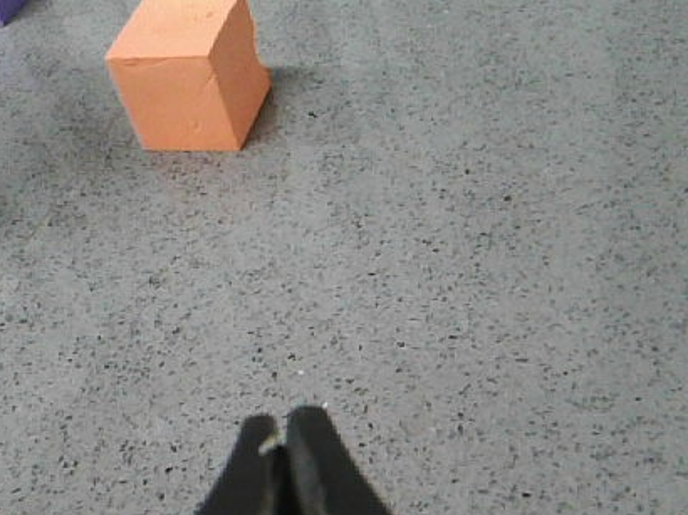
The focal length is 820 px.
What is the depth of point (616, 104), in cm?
40.6
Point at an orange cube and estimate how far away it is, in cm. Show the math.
Location: (188, 74)
Edge pixels: (114, 76), (264, 68)
Apparent size = sqrt((264 - 114)^2 + (76 - 68)^2) = 150 px
True size: about 8.4 cm
Distance from the camera = focal length * true size / apparent size = 820 * 8.4 / 150 = 45.9 cm
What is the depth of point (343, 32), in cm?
50.5
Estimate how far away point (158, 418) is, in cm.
33.7
